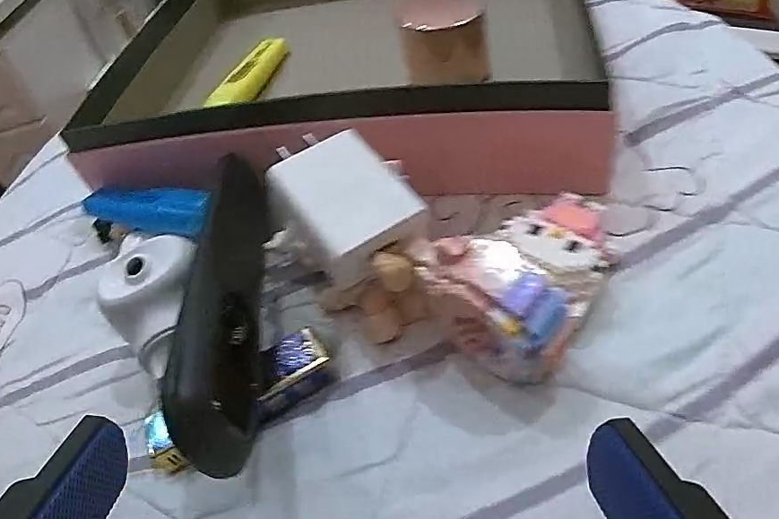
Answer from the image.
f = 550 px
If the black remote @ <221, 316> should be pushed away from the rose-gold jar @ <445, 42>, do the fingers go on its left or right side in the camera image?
Right.
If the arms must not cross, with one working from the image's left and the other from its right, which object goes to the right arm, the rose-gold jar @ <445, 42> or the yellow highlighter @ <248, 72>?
The rose-gold jar.
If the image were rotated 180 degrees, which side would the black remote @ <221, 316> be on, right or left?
Right.
